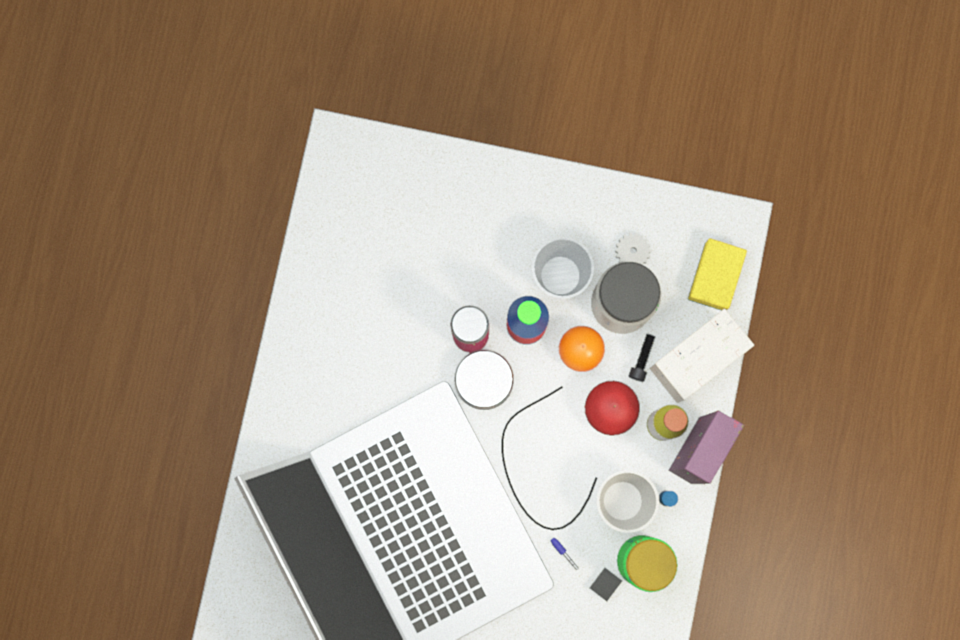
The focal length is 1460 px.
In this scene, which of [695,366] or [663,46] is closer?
[695,366]

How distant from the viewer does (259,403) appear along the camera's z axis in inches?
82.34

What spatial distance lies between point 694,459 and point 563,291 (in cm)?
34.2

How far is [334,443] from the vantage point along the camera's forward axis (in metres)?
2.07

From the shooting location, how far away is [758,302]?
9.574 feet

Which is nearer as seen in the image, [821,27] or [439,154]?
[439,154]

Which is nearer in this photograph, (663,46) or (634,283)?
(634,283)

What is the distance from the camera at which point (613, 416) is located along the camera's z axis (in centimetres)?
201.6

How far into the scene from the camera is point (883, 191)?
2.94 m

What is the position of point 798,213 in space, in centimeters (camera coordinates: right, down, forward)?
(64.3, -21.5, 293.9)

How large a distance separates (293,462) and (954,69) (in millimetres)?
1708

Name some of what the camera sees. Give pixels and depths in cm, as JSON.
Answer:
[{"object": "bottle", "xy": [527, 320], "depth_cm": 195.1}, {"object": "sponge", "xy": [717, 274], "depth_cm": 207.0}]

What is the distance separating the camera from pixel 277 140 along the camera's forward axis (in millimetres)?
2963

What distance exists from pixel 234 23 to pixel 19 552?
45.16 inches

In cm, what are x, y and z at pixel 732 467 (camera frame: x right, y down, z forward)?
(49.9, 29.2, 288.0)

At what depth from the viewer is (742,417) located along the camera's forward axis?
113.84 inches

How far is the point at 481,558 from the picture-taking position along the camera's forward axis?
2052 millimetres

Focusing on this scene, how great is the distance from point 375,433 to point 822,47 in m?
1.43
